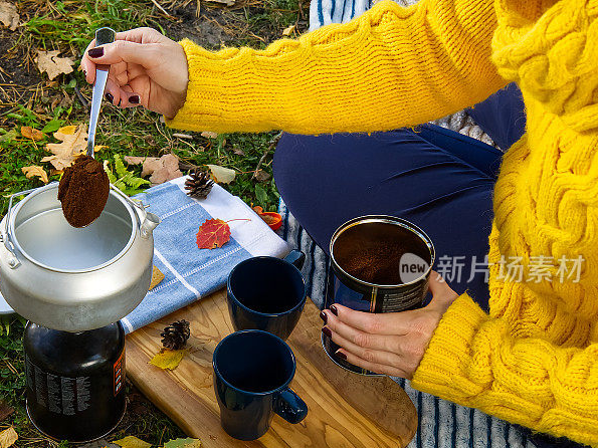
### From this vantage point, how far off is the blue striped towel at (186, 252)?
About 136.9 cm.

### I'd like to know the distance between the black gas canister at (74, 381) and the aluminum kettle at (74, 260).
About 12.4 cm.

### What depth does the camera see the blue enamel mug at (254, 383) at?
About 118.5 cm.

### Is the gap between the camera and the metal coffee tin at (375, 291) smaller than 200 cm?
Yep.

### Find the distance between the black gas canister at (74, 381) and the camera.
About 115.1 cm.

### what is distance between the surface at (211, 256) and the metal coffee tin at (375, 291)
About 32.1 cm.

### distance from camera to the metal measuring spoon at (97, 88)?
About 113.1 cm.

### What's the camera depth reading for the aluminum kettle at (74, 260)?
About 112.3 cm.

